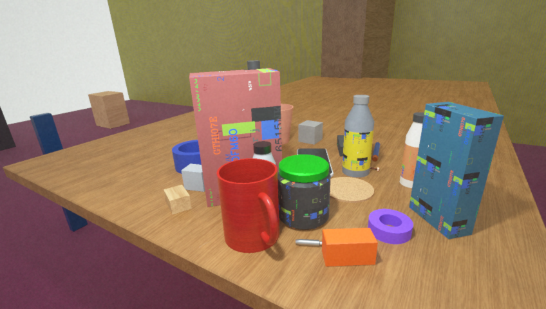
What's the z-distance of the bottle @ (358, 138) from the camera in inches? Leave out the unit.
22.7
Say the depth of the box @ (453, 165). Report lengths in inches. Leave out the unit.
15.4
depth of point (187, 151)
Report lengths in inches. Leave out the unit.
28.0
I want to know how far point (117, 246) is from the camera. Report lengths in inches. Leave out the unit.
54.2
